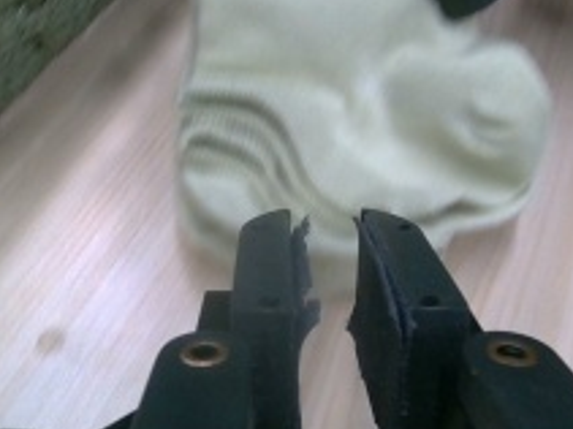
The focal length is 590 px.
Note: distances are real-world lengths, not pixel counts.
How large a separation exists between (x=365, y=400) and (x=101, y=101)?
0.112m

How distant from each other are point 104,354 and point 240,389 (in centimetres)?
8.3

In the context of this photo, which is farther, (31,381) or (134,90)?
(134,90)

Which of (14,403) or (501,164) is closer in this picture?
(14,403)

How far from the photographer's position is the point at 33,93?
0.555ft

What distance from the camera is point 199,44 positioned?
141 mm

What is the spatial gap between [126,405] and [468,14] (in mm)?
124

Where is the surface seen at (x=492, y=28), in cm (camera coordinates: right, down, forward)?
(7.9, -7.1, 22.9)

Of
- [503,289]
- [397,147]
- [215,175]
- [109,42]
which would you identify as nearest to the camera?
[215,175]

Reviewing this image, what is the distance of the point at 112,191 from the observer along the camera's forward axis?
15.7 centimetres

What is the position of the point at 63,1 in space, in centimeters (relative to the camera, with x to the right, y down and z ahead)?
(-6.5, -6.2, 17.0)

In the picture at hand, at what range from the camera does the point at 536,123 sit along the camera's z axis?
5.73 inches

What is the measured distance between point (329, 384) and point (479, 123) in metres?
0.073

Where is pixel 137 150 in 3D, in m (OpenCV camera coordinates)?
(-0.042, -0.018, 0.165)

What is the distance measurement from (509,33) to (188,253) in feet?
0.515

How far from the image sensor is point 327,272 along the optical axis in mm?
126

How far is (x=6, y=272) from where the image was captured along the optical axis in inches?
5.46

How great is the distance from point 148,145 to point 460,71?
0.086 meters

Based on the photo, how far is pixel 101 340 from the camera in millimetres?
134

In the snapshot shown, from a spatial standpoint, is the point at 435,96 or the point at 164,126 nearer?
the point at 435,96

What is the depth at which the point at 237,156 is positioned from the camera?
127 mm

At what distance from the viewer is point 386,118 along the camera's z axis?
145mm

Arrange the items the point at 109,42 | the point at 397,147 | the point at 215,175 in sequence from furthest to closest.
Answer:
1. the point at 109,42
2. the point at 397,147
3. the point at 215,175
